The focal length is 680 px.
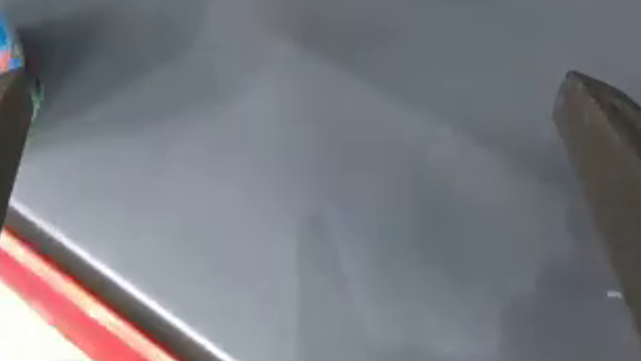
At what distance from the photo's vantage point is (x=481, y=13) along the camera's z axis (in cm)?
33.2

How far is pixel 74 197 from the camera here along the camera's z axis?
0.28 meters

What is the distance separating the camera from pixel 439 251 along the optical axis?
283 mm

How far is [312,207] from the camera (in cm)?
28.7

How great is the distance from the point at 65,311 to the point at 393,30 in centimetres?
19.2

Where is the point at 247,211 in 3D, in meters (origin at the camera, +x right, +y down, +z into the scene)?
(-0.031, 0.013, 0.284)

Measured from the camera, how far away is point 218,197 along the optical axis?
11.27 inches

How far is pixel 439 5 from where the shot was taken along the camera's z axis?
333 mm

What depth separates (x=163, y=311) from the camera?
266 millimetres

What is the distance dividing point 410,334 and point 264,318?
5.5 cm

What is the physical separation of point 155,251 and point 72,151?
0.06 meters

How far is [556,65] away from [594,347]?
12.4 cm

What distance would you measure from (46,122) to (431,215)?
0.17 metres

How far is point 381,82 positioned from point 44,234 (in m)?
0.16

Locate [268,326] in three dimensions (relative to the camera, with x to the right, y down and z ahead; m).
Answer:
(-0.021, 0.055, 0.266)

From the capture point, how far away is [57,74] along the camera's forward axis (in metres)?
0.31

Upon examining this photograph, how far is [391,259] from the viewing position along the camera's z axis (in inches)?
11.04

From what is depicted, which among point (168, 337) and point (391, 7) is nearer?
point (168, 337)

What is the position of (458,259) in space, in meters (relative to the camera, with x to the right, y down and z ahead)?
(0.053, 0.031, 0.282)
